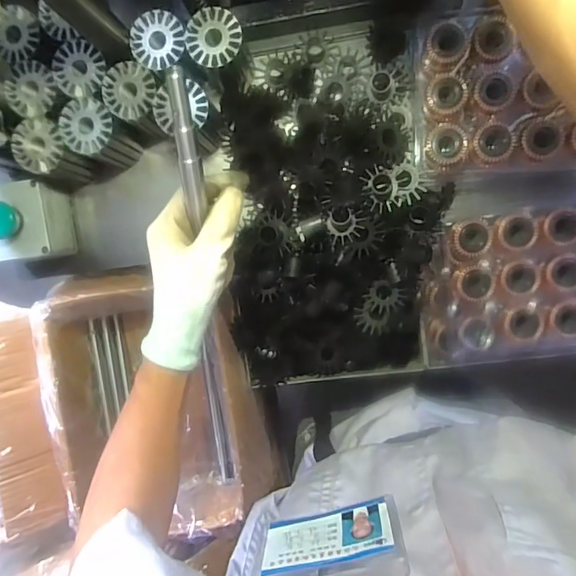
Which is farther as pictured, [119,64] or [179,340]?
[119,64]

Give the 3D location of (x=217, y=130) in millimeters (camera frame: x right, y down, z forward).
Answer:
(-77, -171, 535)

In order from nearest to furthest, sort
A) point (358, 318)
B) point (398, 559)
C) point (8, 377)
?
1. point (398, 559)
2. point (358, 318)
3. point (8, 377)

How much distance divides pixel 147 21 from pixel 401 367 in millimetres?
458

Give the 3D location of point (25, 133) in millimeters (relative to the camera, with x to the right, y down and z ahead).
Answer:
(-260, -153, 487)

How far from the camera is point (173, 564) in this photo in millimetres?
328

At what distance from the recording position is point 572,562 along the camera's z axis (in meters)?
0.230

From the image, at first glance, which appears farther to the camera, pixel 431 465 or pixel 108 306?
pixel 108 306

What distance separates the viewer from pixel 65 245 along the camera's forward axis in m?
0.551

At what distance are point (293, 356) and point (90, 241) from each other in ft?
0.912

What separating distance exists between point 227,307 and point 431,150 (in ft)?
0.898

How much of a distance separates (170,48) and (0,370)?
43.2 cm

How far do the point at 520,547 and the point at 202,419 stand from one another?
0.502 meters

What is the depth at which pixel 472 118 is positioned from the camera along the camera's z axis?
483 mm

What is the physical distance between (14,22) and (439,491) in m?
0.568

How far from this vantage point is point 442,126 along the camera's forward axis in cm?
47.1

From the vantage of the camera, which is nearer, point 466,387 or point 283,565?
point 283,565

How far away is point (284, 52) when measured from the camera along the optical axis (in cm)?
52.6

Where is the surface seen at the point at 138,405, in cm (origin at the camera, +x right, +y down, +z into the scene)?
(-12.1, 9.5, 38.8)

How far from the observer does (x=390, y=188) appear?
1.537 feet

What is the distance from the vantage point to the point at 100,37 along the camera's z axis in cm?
44.0

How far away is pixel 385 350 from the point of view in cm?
58.0

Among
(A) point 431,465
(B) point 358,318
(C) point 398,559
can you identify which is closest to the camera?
(C) point 398,559
